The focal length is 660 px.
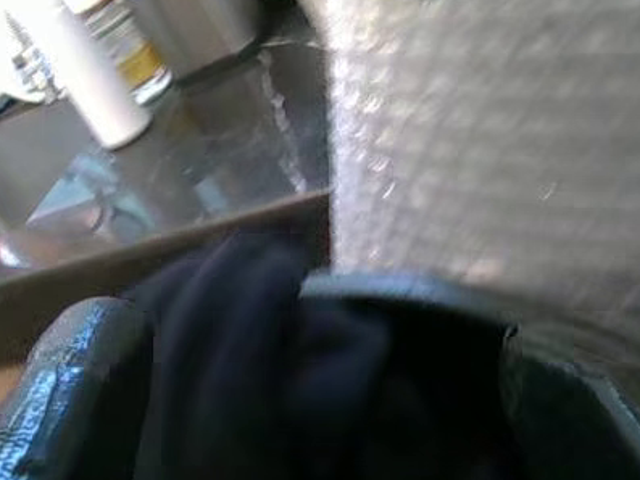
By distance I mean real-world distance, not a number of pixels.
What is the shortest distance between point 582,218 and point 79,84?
542 mm

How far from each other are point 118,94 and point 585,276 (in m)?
0.538

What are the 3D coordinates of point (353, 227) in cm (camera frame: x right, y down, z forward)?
(1.1, -0.4, 21.9)

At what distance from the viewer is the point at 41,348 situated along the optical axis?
79mm

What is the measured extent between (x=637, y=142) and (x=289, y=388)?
8.7cm

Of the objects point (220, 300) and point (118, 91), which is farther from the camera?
point (118, 91)

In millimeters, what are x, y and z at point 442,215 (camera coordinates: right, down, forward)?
(31, -6, 171)

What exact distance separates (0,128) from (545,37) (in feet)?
3.007

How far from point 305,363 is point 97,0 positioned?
59.6 centimetres

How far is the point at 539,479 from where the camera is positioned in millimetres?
93

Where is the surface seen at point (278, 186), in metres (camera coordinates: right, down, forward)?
(-0.028, -0.036, 0.432)

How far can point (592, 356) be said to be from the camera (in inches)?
3.28

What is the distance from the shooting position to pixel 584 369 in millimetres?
81

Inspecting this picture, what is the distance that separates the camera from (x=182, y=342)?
0.139 metres

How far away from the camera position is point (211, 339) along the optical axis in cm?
13.9

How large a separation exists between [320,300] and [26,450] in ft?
0.328

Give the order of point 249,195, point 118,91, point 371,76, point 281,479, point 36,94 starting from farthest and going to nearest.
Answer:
point 36,94, point 118,91, point 249,195, point 371,76, point 281,479

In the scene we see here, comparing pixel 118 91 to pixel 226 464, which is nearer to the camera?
pixel 226 464

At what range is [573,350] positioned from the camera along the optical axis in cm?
8.6

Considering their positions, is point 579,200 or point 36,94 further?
point 36,94

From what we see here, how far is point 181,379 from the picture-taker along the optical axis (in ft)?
0.443

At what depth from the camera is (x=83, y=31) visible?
0.578 metres

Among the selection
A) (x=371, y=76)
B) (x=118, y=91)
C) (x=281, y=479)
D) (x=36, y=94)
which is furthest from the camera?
(x=36, y=94)
